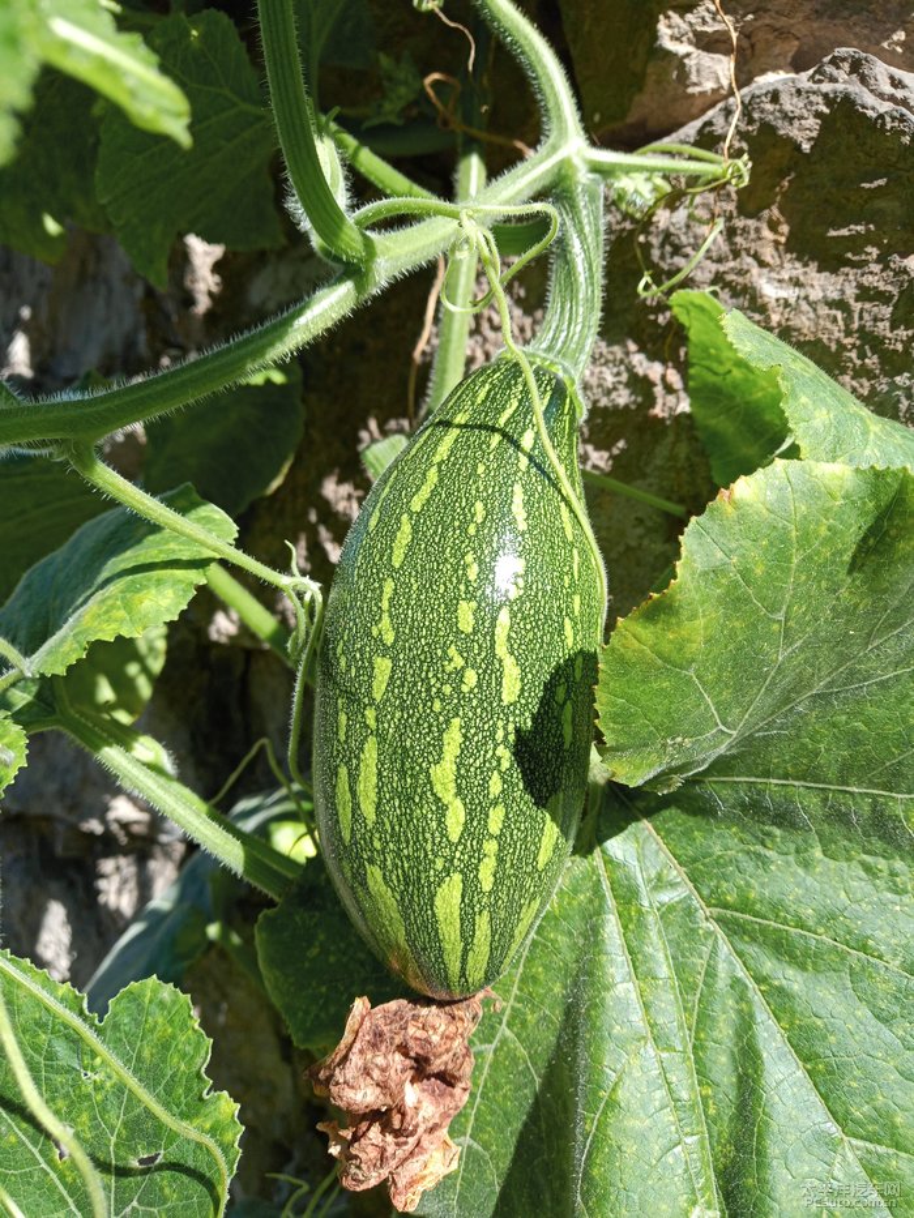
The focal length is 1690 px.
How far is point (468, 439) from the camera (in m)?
0.51
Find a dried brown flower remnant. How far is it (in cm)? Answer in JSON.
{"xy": [398, 1094], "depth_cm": 49.5}
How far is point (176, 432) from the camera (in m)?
0.73
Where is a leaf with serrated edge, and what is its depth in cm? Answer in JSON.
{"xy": [201, 171], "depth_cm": 66.7}
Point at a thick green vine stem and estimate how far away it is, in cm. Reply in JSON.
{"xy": [178, 799], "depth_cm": 58.5}
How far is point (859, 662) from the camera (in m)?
0.49
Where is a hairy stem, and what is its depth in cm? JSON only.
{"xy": [466, 266], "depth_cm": 62.7}
